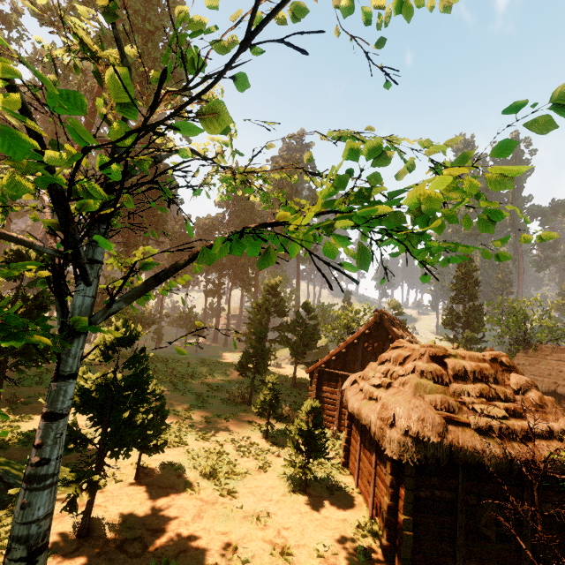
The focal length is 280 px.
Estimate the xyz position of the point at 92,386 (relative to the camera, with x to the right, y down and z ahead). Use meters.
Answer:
(-5.25, 2.86, 7.79)

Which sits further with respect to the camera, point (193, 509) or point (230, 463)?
point (230, 463)

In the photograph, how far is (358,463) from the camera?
12531 millimetres

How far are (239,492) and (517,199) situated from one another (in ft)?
326

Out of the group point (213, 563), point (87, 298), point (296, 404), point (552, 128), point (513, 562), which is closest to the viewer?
point (552, 128)

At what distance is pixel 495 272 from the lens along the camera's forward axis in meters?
75.8

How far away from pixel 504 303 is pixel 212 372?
7503 centimetres

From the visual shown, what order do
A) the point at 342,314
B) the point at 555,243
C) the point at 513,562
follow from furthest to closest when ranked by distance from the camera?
the point at 555,243, the point at 342,314, the point at 513,562

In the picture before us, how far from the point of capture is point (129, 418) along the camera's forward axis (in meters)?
9.63

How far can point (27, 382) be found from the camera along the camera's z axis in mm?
20125

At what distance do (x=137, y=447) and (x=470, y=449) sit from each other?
9730 millimetres

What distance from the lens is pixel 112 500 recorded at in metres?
9.77

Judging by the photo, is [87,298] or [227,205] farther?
[227,205]

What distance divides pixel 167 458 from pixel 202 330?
101 ft

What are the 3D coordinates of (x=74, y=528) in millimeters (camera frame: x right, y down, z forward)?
(-6204, 7336, 8430)

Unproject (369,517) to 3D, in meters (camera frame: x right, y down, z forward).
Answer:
(3.07, 8.32, 9.98)

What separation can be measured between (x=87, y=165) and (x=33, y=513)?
15.2ft

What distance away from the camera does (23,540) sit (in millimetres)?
3754

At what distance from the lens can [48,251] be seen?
13.6 ft

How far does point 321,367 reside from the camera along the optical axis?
19688 mm

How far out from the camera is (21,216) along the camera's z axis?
48000mm

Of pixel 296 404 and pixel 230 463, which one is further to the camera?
pixel 296 404

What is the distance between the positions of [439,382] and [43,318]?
11.0 metres
